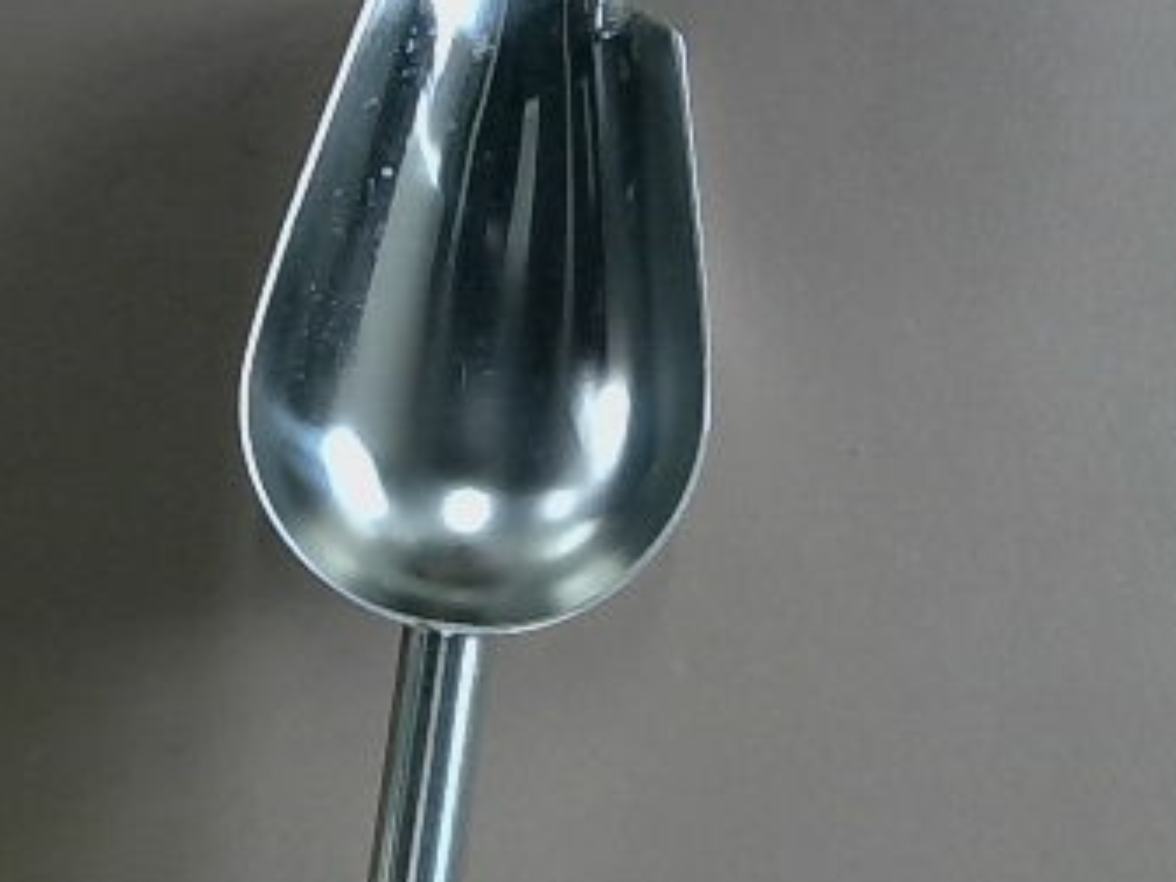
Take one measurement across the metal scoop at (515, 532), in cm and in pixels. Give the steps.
Physical size ≈ 8.1 cm
Endpoints: (278, 532), (666, 532)
Size in pixels = 666 − 278 = 388 px
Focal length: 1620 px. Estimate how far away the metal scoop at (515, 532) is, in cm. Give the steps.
Depth = focal length × physical size / size in pixels = 1620 × 8.1 / 388 = 33.8 cm
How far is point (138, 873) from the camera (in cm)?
38.6
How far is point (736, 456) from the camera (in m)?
0.38
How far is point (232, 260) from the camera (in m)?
0.38
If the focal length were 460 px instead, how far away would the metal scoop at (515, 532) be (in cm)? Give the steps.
Depth = focal length × physical size / size in pixels = 460 × 8.1 / 388 = 9.6 cm
